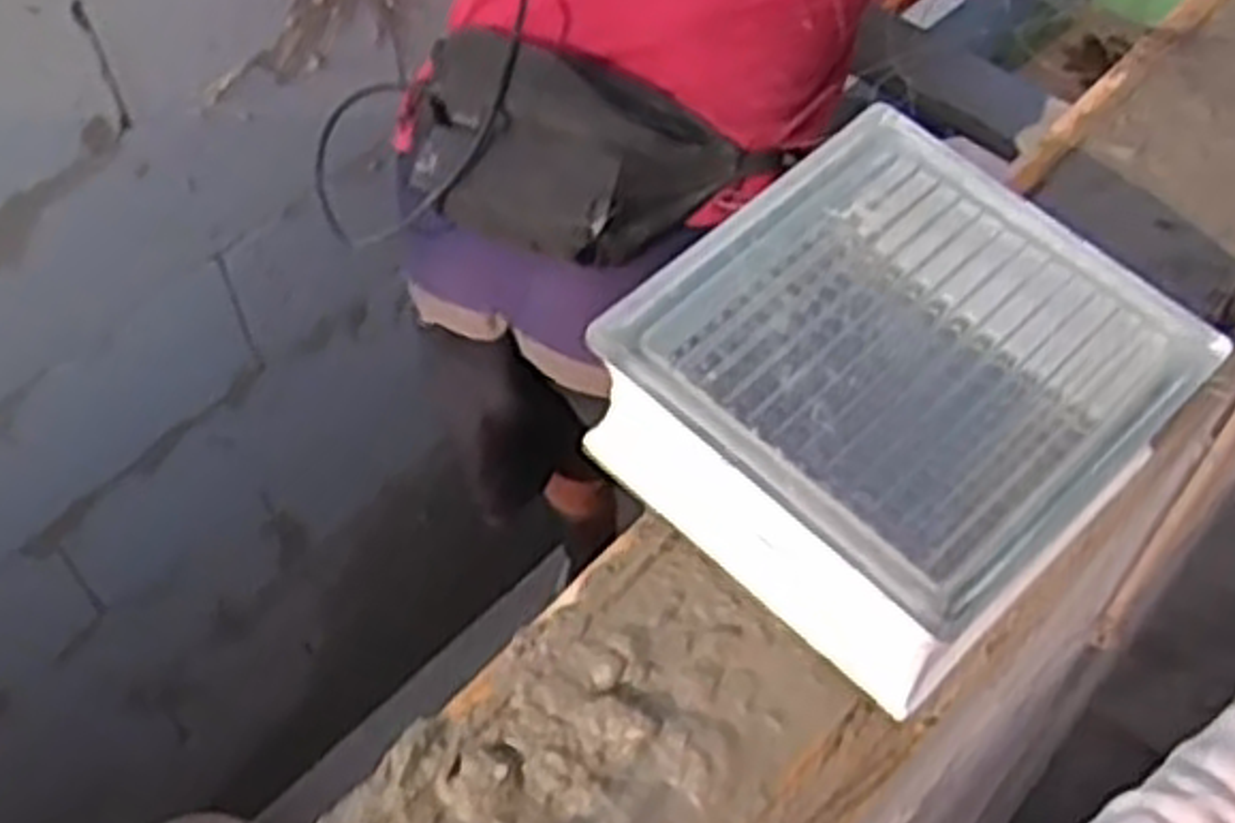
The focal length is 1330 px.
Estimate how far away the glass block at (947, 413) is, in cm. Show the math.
Opposite edges: (699, 240), (1064, 550)
Real span: about 20.4 cm
Apparent span = sqrt((1064 - 699)^2 + (550 - 240)^2) = 479 px
Distance = focal length * real span / apparent span = 1330 * 20.4 / 479 = 56.6 cm
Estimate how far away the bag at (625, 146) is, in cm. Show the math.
Opposite edges: (431, 52), (781, 173)
Real span: about 26.7 cm
Apparent span = sqrt((781 - 431)^2 + (173 - 52)^2) = 370 px
Distance = focal length * real span / apparent span = 1330 * 26.7 / 370 = 96.0 cm
